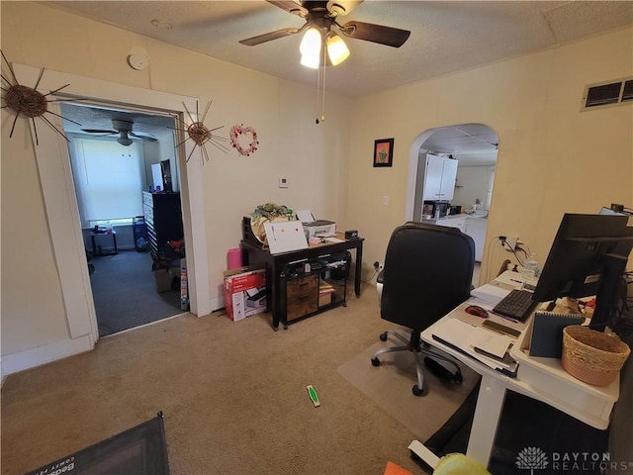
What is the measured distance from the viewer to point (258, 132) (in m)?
2.82

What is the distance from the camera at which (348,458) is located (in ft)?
4.44

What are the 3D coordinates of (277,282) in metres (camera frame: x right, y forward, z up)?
(-0.36, 2.40, -0.42)

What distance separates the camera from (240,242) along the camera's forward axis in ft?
9.52

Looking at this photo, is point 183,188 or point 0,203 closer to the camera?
point 0,203

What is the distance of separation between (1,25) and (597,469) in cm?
419

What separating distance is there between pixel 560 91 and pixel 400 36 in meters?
1.58

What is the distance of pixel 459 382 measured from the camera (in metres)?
1.87

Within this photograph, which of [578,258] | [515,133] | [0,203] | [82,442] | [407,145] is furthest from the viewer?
[407,145]

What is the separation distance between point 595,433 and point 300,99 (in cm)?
371

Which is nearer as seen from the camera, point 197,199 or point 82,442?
point 82,442

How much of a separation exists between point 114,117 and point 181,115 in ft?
7.30

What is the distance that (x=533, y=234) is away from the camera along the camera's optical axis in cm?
232

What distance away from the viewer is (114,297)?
3.11 m

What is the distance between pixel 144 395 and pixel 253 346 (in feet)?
2.62

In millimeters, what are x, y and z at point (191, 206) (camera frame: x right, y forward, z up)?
(-1203, 2477, 300)

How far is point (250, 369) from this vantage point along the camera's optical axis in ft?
6.47

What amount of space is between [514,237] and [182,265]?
11.2ft

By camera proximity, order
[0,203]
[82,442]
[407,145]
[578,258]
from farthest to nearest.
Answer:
[407,145] → [0,203] → [82,442] → [578,258]

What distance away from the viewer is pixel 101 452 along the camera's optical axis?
1.29m

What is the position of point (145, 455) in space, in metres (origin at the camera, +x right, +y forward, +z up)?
(-0.86, 1.30, -1.10)

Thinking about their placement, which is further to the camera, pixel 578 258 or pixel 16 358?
pixel 16 358

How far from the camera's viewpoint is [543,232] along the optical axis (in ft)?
7.45
